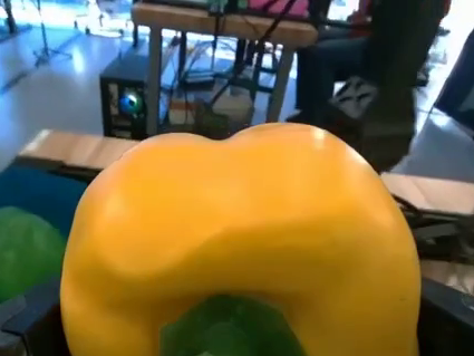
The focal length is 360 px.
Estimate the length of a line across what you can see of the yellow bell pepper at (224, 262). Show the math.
Actual size: about 6.9 cm
Opposite edges: (64, 262), (418, 262)
Size in the image = 418 - 64 = 354 px
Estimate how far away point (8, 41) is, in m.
3.670
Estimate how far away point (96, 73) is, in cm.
321.4
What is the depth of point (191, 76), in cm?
267.7
